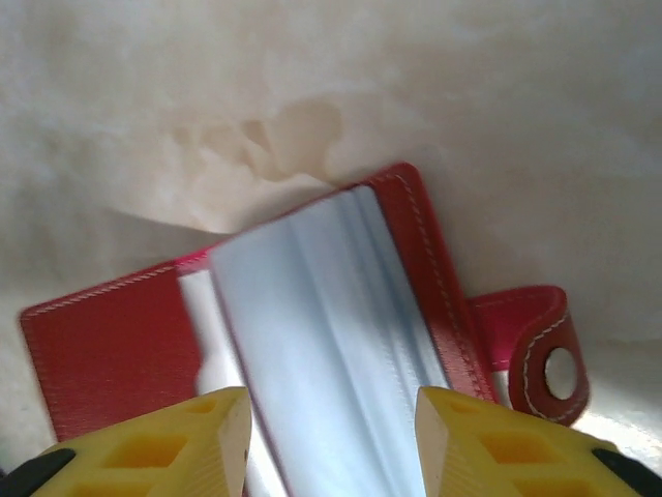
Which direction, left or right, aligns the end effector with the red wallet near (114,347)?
left
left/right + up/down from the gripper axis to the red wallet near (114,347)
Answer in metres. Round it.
left: 0.08 metres, down: 0.02 metres
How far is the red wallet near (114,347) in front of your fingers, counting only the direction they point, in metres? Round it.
0.05 metres
